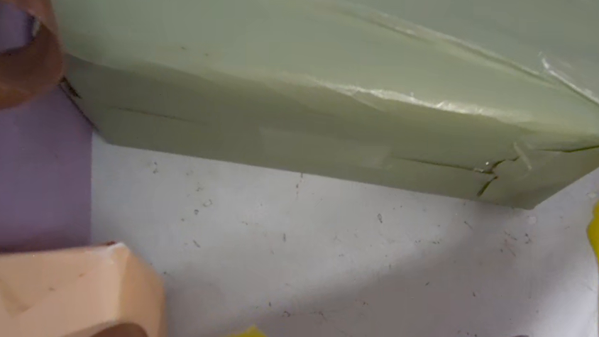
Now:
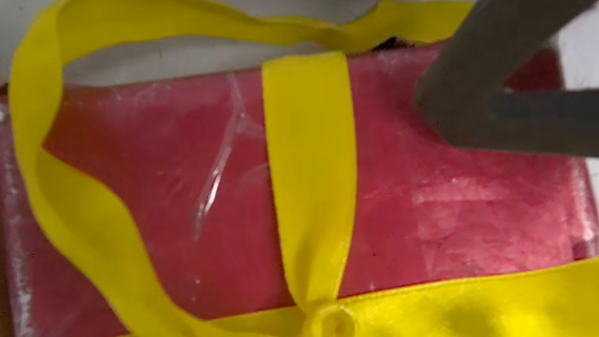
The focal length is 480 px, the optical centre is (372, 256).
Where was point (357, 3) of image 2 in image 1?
[472, 217]
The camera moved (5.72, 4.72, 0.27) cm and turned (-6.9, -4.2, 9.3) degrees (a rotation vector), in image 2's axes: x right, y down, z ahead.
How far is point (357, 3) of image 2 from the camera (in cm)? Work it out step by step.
Same point in image 1: (472, 217)
Lens distortion: small, but non-square pixels can throw off triangulation
Depth by eye ≈ 19.1 cm
